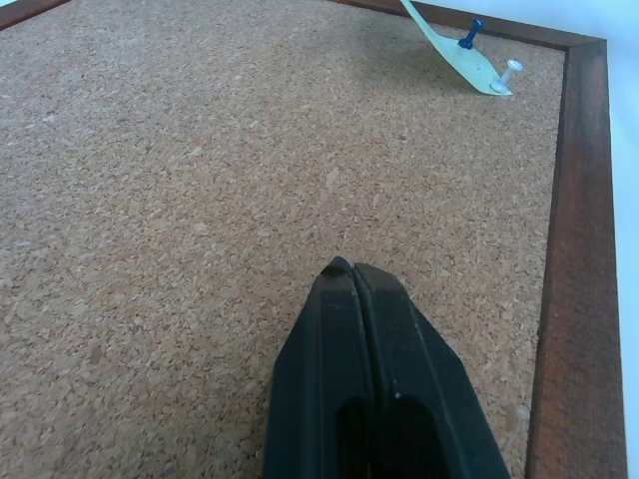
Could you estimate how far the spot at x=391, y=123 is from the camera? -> approximately 15.1cm
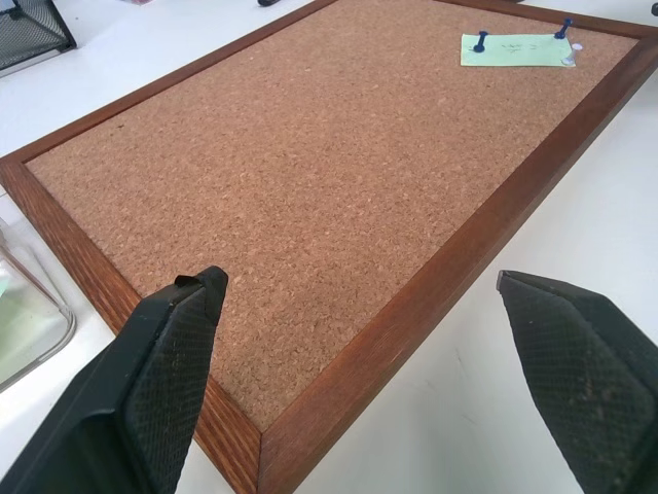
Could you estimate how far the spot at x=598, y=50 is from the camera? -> approximately 28.5cm
